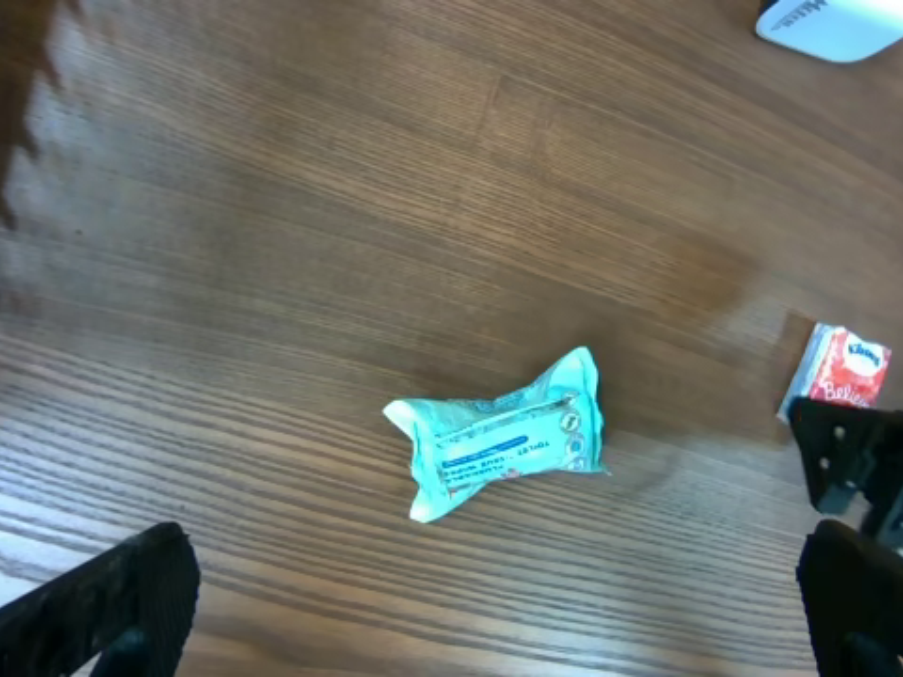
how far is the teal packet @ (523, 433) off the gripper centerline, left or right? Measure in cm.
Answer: Right 1.1 cm.
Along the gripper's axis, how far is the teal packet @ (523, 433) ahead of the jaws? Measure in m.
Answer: 0.209 m.
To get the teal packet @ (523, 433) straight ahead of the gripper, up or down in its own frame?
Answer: Down.
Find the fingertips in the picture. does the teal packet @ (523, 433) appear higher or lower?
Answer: Higher.
